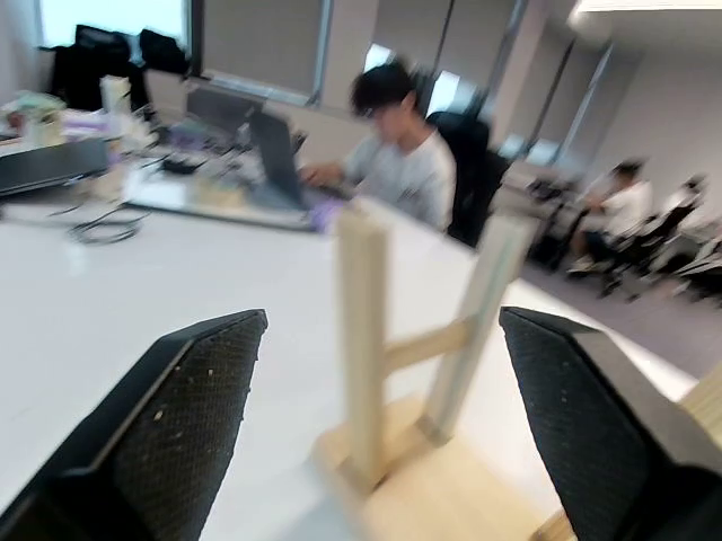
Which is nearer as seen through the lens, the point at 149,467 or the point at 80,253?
the point at 149,467

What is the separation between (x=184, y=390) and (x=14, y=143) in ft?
4.162

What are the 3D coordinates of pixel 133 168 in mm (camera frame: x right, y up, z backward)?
(-651, 342, -933)

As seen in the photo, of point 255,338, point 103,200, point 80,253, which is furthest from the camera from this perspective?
point 103,200

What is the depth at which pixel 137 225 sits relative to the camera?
0.646 metres

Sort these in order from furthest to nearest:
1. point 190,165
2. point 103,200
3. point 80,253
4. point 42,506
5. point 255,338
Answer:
point 190,165, point 103,200, point 80,253, point 255,338, point 42,506

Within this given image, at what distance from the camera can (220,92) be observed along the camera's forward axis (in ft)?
4.638

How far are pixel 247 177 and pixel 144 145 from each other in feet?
1.165

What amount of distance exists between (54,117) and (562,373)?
1167 mm

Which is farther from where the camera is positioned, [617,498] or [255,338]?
[255,338]

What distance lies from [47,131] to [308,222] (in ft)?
2.119

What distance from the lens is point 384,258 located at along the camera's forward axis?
0.171 m

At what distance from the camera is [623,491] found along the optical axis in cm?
5.5

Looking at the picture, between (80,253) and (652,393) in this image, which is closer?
(652,393)

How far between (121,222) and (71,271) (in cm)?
19.4

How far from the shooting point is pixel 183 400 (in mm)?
62

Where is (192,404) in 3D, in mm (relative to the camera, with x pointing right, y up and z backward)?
(-34, -21, -65)

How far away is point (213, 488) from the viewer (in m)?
0.073

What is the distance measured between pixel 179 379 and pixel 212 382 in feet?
0.035

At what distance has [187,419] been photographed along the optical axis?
64 mm

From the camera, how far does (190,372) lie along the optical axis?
0.064 meters

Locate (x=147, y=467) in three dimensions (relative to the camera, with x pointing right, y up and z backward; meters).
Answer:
(-0.035, -0.027, -0.054)

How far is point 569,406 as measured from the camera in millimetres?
67
